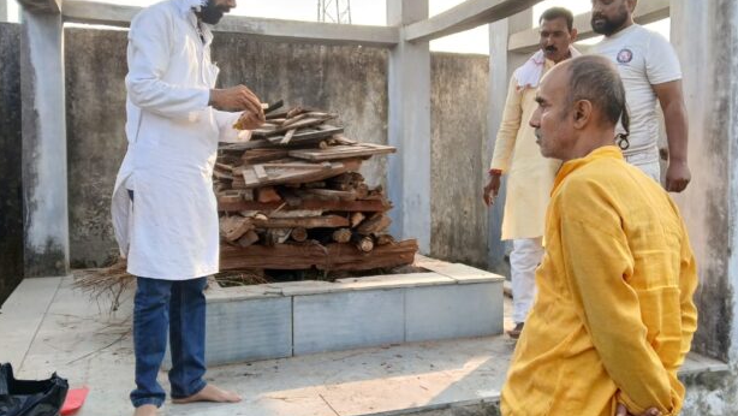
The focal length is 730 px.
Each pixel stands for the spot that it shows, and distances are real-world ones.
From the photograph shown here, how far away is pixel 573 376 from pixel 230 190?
12.5 ft

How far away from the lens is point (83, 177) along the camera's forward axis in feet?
26.1

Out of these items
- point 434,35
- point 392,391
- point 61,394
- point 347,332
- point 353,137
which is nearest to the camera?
point 61,394

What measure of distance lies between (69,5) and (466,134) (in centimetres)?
497

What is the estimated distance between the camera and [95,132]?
798cm

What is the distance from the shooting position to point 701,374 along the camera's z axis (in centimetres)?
388

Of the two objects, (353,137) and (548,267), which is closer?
(548,267)

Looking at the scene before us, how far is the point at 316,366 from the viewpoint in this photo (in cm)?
424

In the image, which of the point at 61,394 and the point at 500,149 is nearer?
the point at 61,394

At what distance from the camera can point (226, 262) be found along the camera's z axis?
4820 mm

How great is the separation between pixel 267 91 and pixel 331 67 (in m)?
0.84

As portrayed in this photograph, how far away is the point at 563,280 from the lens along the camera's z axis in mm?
1776

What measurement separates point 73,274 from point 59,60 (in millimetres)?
2077

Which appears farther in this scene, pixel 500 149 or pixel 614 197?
pixel 500 149

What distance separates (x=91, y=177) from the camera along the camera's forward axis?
7.97 meters

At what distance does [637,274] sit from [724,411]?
2.81 meters

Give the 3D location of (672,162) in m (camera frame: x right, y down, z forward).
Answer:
(1.58, -0.24, 3.71)

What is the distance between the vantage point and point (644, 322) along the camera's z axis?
5.62 ft

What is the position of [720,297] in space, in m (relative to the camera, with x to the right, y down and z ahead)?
(1.97, 0.50, 3.97)

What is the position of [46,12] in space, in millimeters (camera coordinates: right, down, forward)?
(-3006, -1823, 6956)

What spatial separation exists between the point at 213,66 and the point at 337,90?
533cm

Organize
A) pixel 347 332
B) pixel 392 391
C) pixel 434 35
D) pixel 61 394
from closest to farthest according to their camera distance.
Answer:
1. pixel 61 394
2. pixel 392 391
3. pixel 347 332
4. pixel 434 35

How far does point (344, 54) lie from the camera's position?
8.98 m
